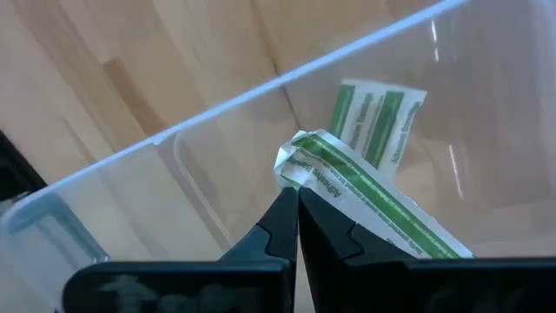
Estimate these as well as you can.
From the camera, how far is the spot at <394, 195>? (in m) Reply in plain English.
The camera sees the spot at <394, 195> at a depth of 0.105m.
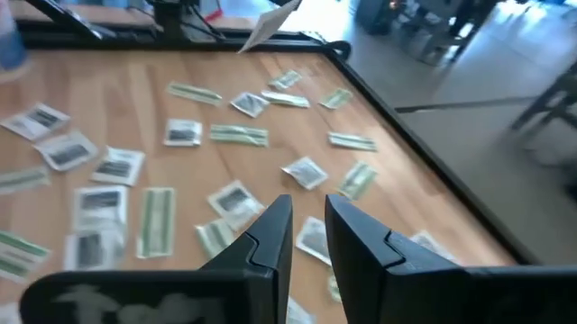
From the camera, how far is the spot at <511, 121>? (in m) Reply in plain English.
The camera sees the spot at <511, 121> at a depth of 2.733m.
